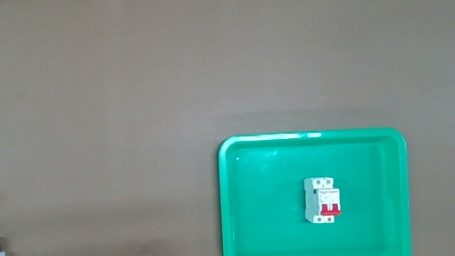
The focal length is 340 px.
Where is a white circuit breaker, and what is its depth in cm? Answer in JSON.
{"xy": [321, 195], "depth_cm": 56.9}
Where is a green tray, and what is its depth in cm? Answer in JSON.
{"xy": [271, 244], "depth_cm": 63.2}
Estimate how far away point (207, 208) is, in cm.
63.2
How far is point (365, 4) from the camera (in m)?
0.623
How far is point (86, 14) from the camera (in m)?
0.626
